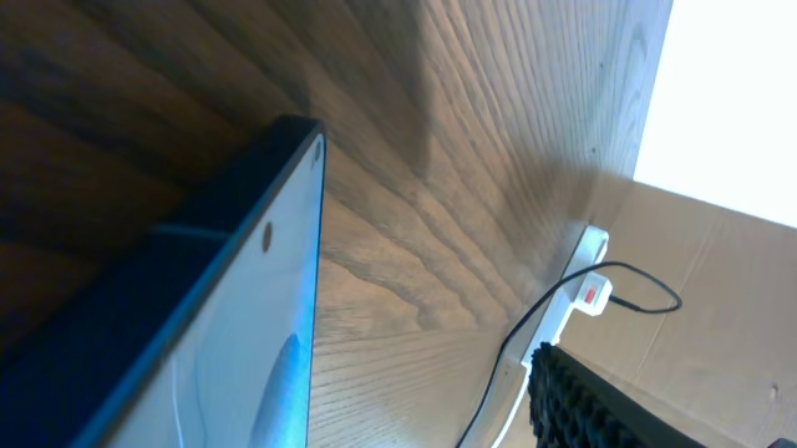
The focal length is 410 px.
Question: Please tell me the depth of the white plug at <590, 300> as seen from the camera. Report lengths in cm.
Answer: 49 cm.

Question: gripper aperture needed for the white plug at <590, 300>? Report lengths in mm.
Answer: 37 mm.

